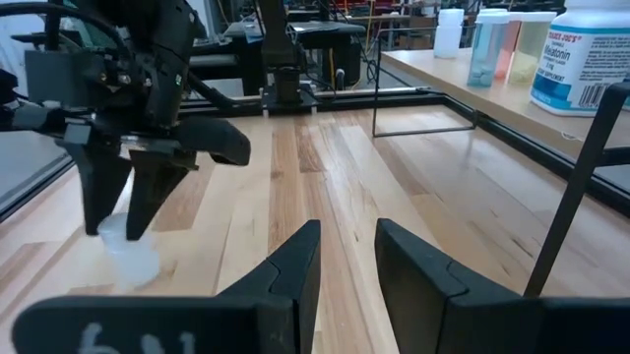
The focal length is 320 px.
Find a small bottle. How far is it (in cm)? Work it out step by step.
Pixel: (490, 21)
Opposite edges: (472, 46), (499, 50)
Span in the image = √((499 − 472)² + (50 − 46)²) = 27 px
True span ≈ 2.4 cm
Distance from the camera = focal length × true span / span in the image = 320 × 2.4 / 27 = 28.4 cm
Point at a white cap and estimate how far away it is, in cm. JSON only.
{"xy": [541, 18], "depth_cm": 28.3}
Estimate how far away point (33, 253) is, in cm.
33.6
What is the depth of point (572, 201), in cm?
18.1
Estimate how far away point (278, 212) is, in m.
0.389
